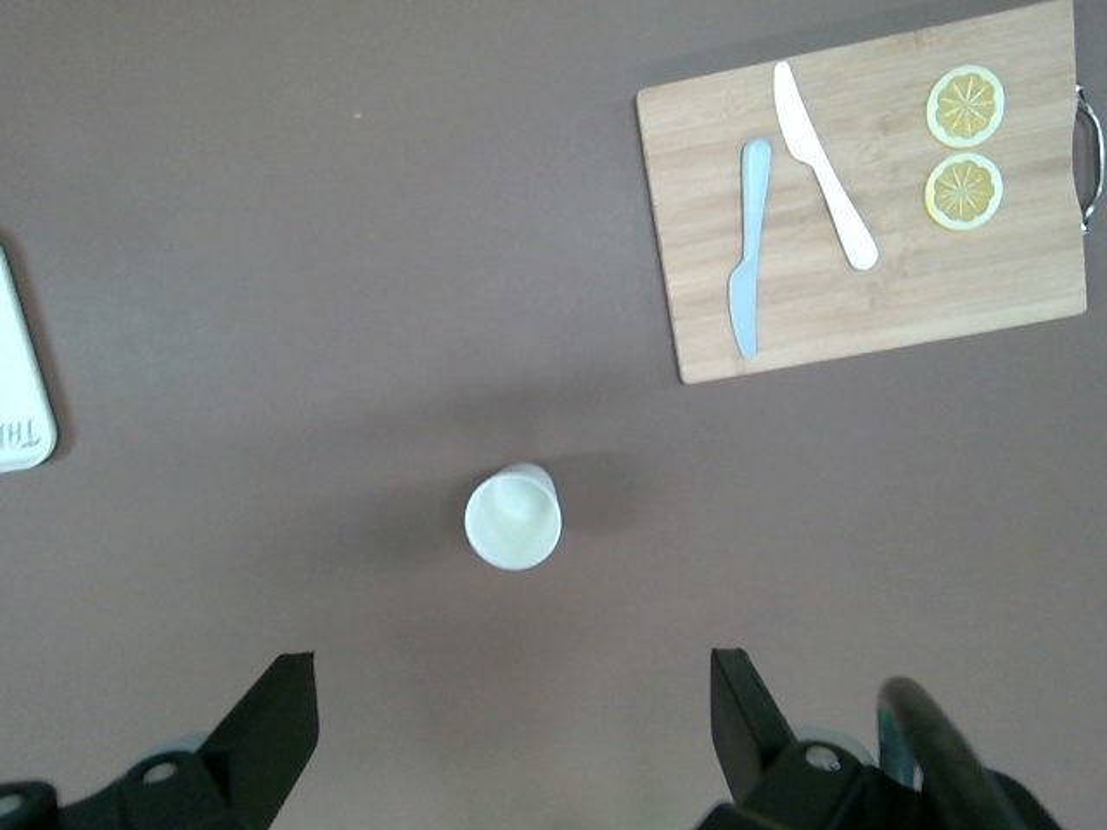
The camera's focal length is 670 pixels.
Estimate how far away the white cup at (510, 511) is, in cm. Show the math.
Physical span ≈ 8.1 cm
Edges: (500, 471), (524, 567)
Span in pixels = √((524 − 500)² + (567 − 471)²) = 99 px
Depth = focal length × physical span ÷ span in pixels = 670 × 8.1 ÷ 99 = 54.8 cm
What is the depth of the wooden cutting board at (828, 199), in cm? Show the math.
Physical span ≈ 33.1 cm
Edges: (658, 230), (1072, 156)
Span in pixels = √((1072 − 658)² + (230 − 156)²) = 421 px
Depth = focal length × physical span ÷ span in pixels = 670 × 33.1 ÷ 421 = 52.7 cm
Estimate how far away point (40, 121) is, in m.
0.57
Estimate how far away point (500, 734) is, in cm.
64.7
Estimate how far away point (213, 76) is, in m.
0.56
